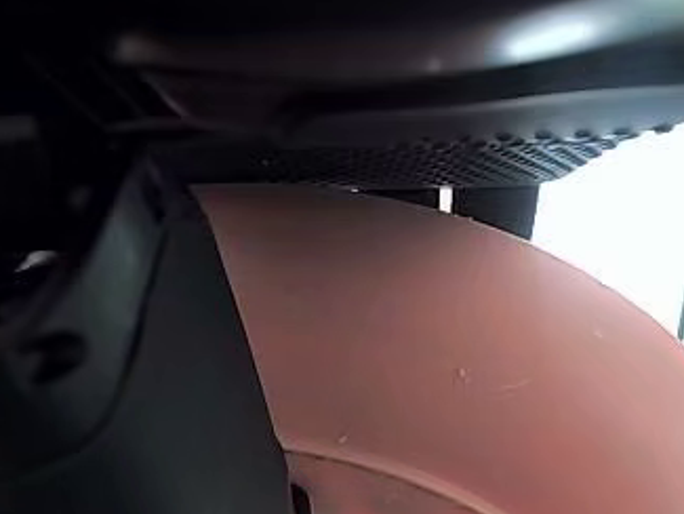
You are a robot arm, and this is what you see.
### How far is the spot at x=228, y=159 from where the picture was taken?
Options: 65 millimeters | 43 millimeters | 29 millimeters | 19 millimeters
65 millimeters

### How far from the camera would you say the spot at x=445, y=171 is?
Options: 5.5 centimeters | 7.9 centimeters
7.9 centimeters

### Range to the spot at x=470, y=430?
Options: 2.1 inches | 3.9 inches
3.9 inches

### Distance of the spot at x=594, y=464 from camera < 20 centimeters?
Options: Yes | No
Yes

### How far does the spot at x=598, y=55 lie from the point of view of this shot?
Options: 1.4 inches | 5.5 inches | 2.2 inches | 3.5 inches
2.2 inches

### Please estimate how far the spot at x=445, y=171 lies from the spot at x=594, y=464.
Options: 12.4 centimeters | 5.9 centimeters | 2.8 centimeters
5.9 centimeters

